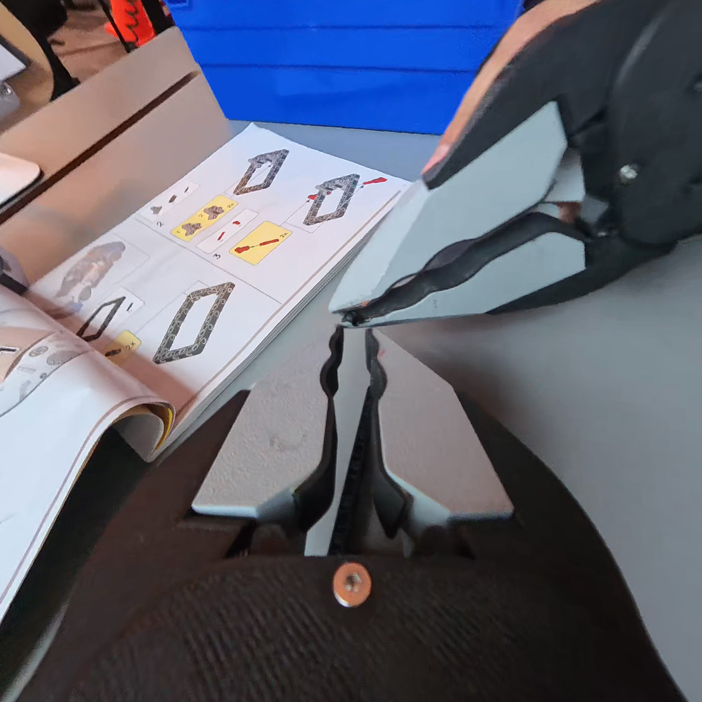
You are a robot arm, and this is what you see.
Along the camera's viewing axis, the blue plastic bin @ x=346, y=51 is 270 mm out.
The table @ x=594, y=391 lies at roughly 168 mm from the camera.
From the lens, the open instruction booklet @ x=205, y=266 is about 243 mm away.
Behind the point at x=133, y=280, at a greater camera distance, sits the point at x=277, y=102, by 86 mm.
